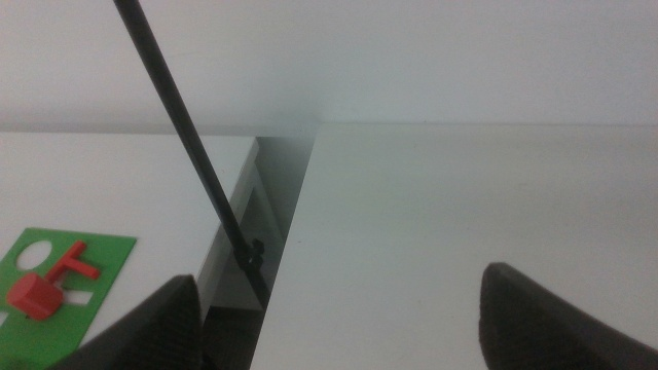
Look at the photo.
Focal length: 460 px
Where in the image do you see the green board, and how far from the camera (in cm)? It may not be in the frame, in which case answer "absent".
<62, 278>, 61.0 cm
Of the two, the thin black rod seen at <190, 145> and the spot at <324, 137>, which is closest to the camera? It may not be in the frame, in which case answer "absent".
the thin black rod seen at <190, 145>
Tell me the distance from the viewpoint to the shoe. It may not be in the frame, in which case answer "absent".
absent
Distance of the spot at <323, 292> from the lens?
53.9 cm
